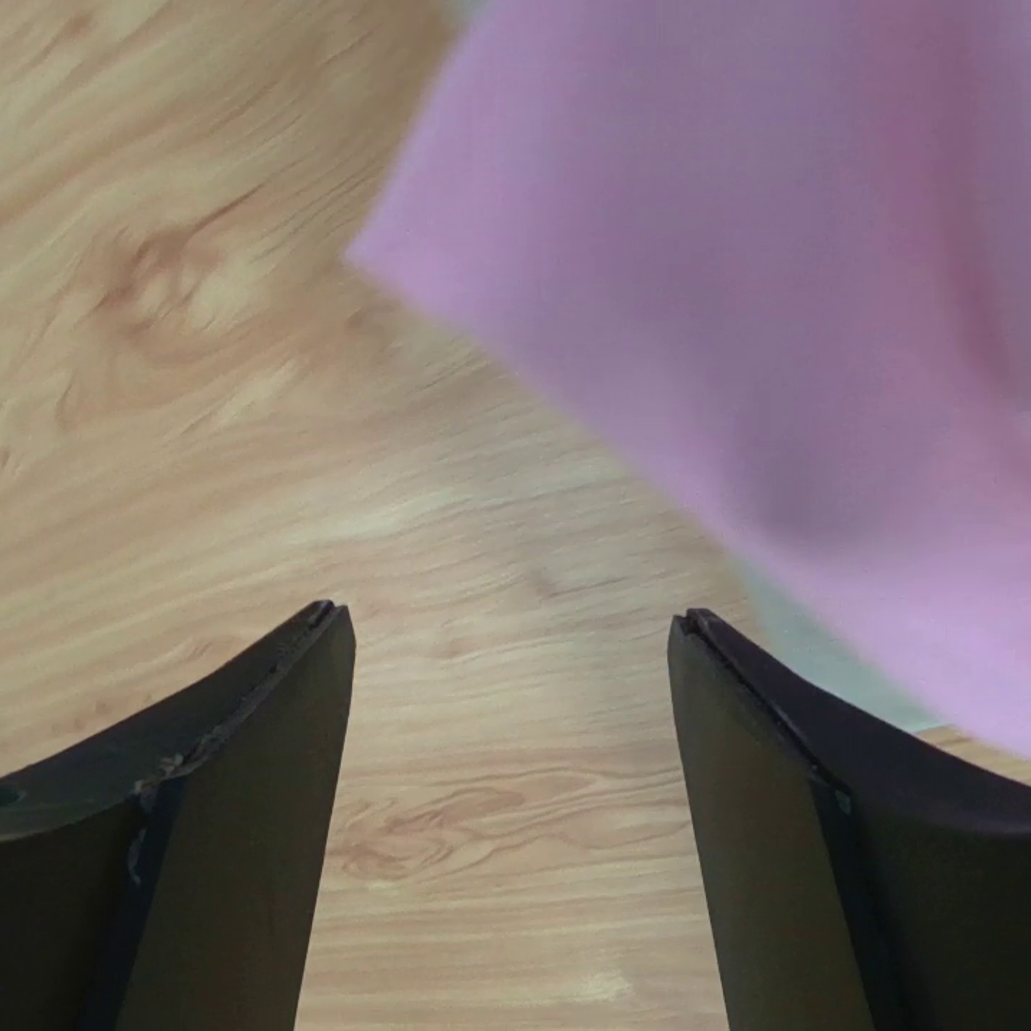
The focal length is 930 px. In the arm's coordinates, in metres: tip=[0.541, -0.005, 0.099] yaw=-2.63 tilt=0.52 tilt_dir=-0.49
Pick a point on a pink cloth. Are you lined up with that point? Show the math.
Pink cloth: pixel (693, 209)
Where the gripper would land: (604, 446)
Gap right in the picture: about 0.020 m
Gap up in the picture: about 0.056 m
Picture right, in the arm's axes = (cos(yaw), sin(yaw)) = (cos(-2.63), sin(-2.63)) = (-0.872, -0.490)
Picture up, in the arm's axes = (-sin(yaw), cos(yaw)) = (0.490, -0.872)
Move = gap right * picture right + gap up * picture up = 0.020 * (-0.872, -0.490) + 0.056 * (0.490, -0.872) = (0.010, -0.059) m
Goal = tip + move = (0.541, -0.005) + (0.010, -0.059) = (0.551, -0.064) m
Distance to move = sqrt(0.010^2 + (-0.059)^2) = 0.060 m
Lined up (within 0.02 m)? 0.060 >= 0.02, so no
